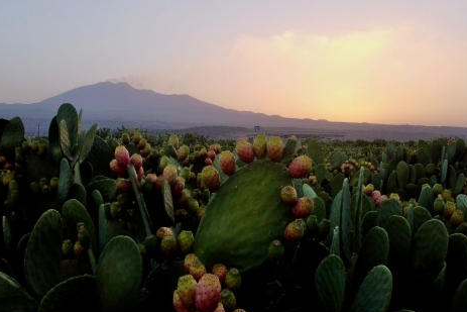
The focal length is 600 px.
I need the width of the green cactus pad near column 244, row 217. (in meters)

roughly 0.20 m

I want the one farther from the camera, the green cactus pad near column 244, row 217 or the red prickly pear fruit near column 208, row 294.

the green cactus pad

